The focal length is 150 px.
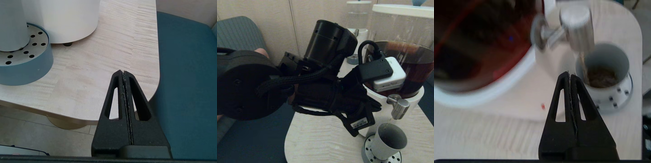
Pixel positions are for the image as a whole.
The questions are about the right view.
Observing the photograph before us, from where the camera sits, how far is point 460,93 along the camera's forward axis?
0.556ft

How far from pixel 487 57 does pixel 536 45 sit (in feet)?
0.17

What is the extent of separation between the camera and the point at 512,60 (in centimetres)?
15.2

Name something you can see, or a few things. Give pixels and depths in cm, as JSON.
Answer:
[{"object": "cup", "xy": [604, 68], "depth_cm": 27.7}, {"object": "tap", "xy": [578, 29], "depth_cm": 11.9}]

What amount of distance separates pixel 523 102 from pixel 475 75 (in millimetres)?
82

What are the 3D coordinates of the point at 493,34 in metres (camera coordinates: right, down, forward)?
(-0.042, -0.040, 0.130)

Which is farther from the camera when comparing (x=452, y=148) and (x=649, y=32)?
(x=649, y=32)

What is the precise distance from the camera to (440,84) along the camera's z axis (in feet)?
0.51

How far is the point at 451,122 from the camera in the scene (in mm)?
482

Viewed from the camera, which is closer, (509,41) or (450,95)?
(509,41)

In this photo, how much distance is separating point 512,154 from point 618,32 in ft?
1.38

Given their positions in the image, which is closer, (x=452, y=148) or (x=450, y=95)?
(x=450, y=95)

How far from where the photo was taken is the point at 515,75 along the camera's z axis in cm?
15.3

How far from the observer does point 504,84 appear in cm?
15.4

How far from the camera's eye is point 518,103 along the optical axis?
0.672 feet

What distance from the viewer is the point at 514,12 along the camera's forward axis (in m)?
0.13

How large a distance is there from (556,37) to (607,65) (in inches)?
6.46

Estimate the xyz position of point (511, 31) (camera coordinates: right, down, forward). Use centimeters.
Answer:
(-2.8, -4.7, 13.9)
